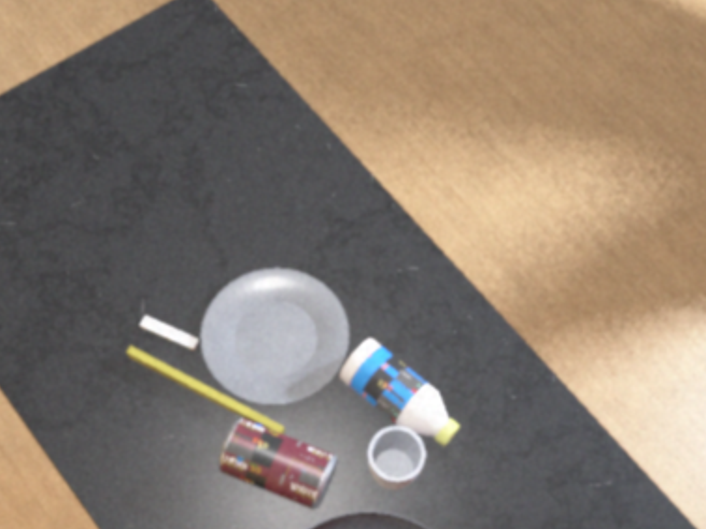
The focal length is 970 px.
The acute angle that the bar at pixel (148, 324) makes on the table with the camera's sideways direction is 25°.
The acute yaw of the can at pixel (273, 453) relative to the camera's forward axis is 70°.
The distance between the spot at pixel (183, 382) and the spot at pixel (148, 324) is 94 millimeters.
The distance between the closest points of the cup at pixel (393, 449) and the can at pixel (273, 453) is 35 millimeters.
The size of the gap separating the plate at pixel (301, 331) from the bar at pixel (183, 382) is 8 millimeters.
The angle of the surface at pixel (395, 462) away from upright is 89°.
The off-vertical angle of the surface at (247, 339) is 90°.
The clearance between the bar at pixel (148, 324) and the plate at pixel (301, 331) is 10 millimeters.
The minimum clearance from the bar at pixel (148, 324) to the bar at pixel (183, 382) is 33 millimeters.
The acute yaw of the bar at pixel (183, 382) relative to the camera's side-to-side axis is 29°.
